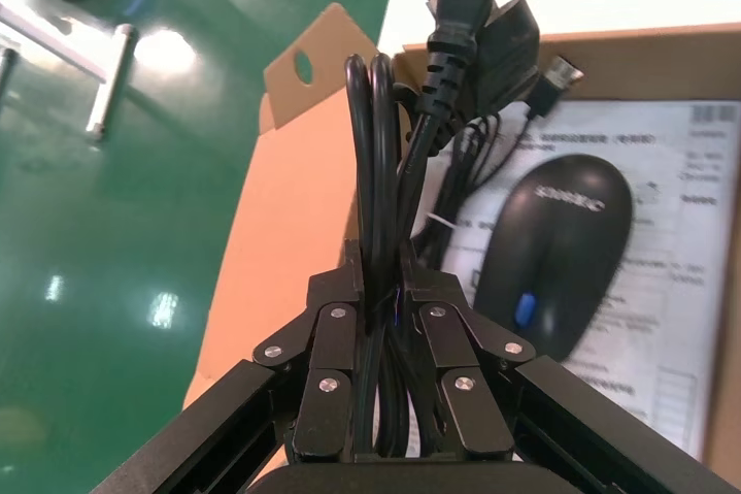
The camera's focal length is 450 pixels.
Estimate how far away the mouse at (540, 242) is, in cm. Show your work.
True span ≈ 6.0 cm
Opposite edges: (497, 222), (613, 275)
Span in the image = sqrt((613 - 497)^2 + (275 - 222)^2) = 128 px
Depth = focal length * true span / span in the image = 450 * 6.0 / 128 = 21.1 cm
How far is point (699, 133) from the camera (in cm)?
21.9
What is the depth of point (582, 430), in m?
0.087
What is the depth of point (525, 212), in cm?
22.8
